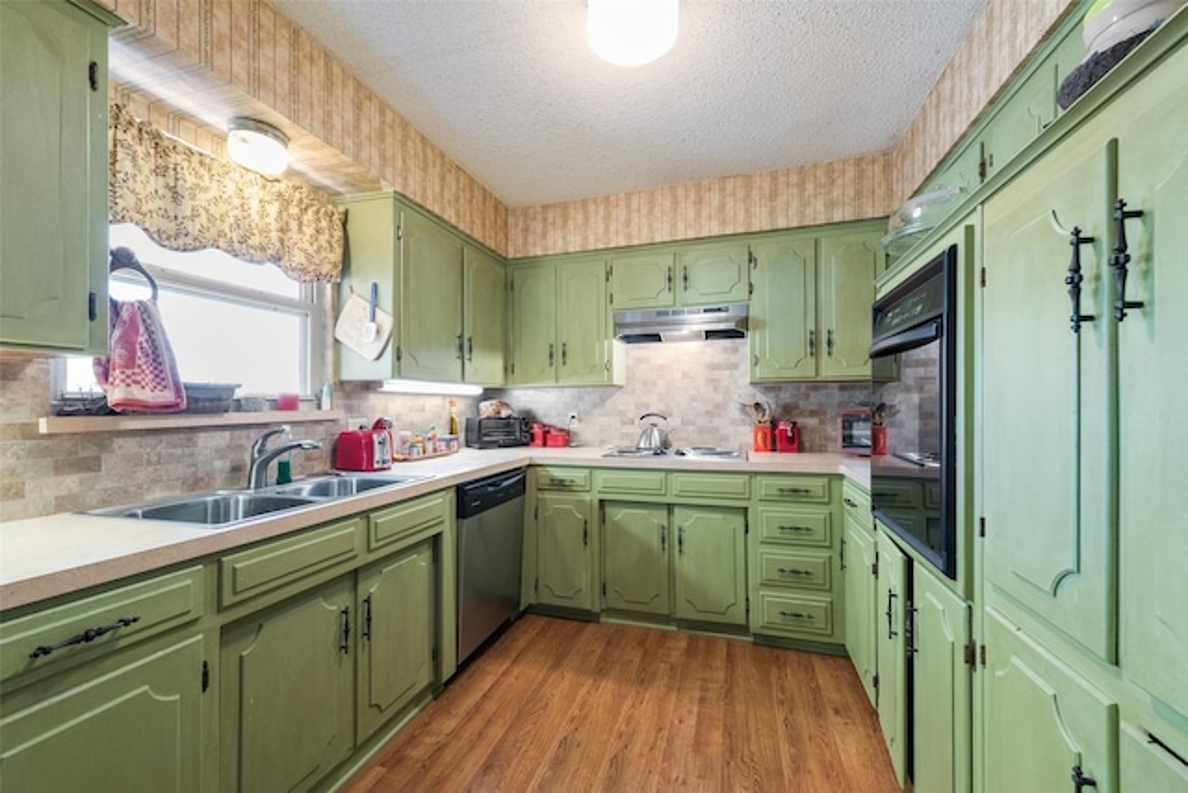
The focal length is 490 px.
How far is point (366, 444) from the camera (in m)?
2.225
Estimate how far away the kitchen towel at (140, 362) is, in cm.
143.0
